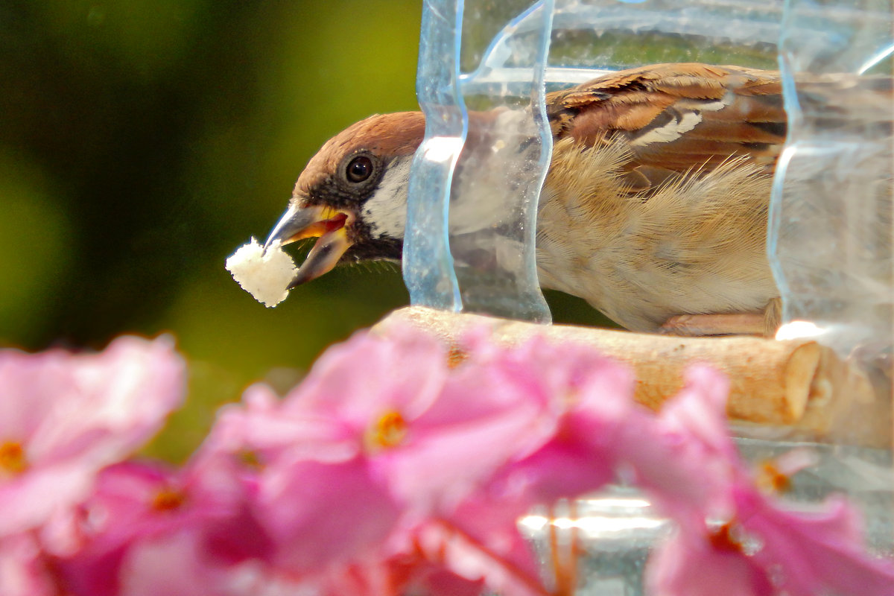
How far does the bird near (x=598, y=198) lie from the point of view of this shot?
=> It's roughly 8.9 inches from the lens.
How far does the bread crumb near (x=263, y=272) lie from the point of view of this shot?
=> It's roughly 7.5 inches from the lens.
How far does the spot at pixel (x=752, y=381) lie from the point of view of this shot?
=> It's roughly 4.9 inches from the lens.
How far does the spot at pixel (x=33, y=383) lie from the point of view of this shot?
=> It's roughly 4.2 inches from the lens.
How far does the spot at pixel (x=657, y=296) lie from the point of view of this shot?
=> It's roughly 8.8 inches from the lens.
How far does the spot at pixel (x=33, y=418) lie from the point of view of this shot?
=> It's roughly 4.2 inches from the lens.
